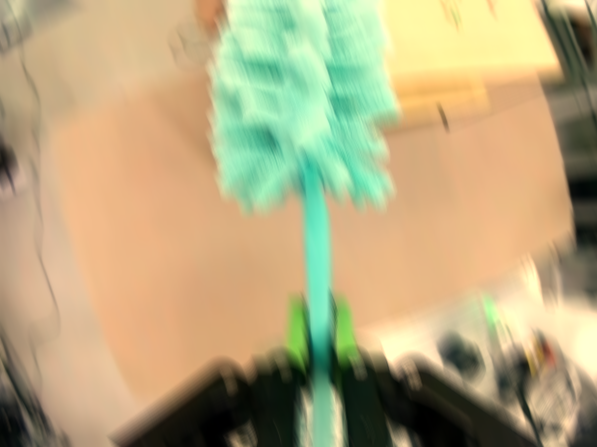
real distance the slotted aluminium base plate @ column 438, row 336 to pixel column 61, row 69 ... 1.96 m
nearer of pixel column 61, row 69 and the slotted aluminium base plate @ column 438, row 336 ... the slotted aluminium base plate @ column 438, row 336
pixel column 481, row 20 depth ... 0.30 m
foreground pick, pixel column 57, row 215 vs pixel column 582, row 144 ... pixel column 57, row 215
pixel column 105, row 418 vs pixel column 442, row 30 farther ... pixel column 105, row 418
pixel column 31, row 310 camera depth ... 1.31 m
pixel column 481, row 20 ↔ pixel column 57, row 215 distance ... 1.70 m
